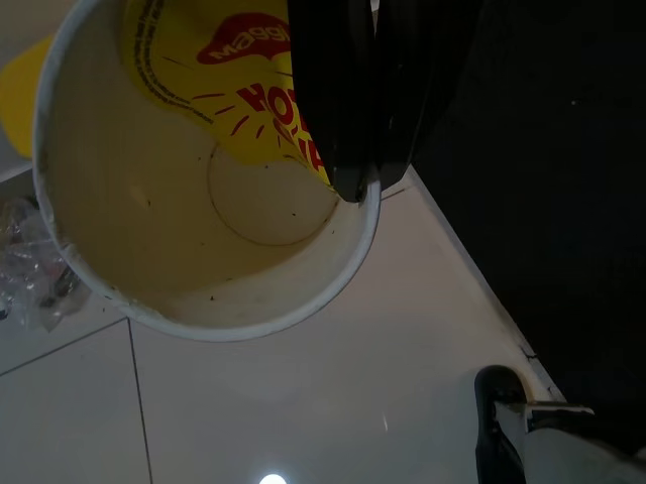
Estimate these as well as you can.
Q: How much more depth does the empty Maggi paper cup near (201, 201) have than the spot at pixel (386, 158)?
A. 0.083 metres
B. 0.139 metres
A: A
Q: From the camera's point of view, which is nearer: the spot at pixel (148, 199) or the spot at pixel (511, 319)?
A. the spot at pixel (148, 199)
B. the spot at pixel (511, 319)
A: A
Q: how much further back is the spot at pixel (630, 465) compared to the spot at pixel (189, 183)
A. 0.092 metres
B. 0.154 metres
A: A
